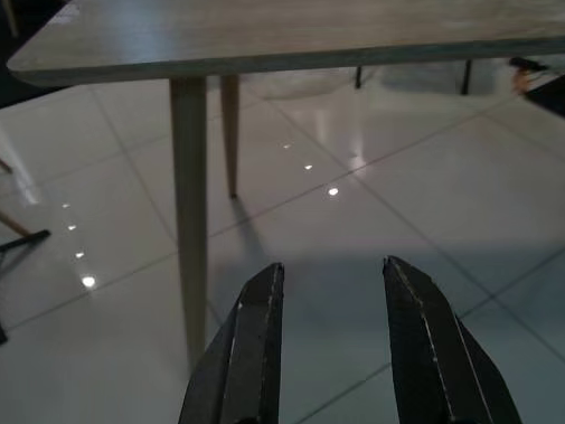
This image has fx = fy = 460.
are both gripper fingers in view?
Yes, both are visible.
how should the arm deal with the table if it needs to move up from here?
Back away clear of the tabletop edge before raising the arm, so the gripper doesn't hit it.
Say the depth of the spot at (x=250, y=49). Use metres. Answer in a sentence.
The camera is separated from the spot at (x=250, y=49) by 0.394 metres.
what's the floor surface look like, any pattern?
It's glossy pale tile with dark grout lines running diagonally and small bright light reflections.
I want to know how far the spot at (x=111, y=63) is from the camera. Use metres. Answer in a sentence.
The image puts the spot at (x=111, y=63) at a depth of 0.396 metres.
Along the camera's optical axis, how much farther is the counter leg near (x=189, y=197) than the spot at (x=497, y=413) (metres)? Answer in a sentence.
Seen from the camera, the counter leg near (x=189, y=197) lies further off than the spot at (x=497, y=413) by about 0.531 metres.
